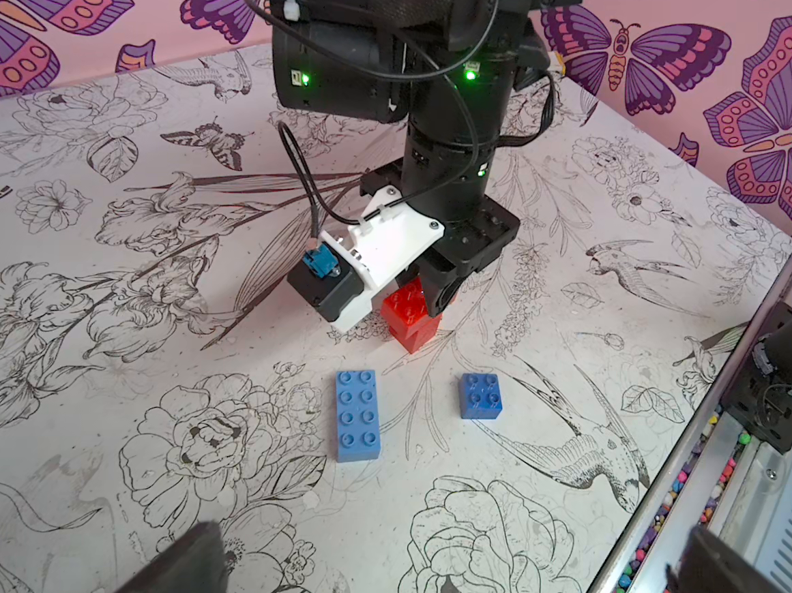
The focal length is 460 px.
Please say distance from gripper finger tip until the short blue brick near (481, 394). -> 11.6 inches.
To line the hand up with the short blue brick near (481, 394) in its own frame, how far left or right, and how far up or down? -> Right 0.9 inches / down 6.3 inches.
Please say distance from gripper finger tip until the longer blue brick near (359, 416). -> 10.8 inches.
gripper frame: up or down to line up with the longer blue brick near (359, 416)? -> Down.
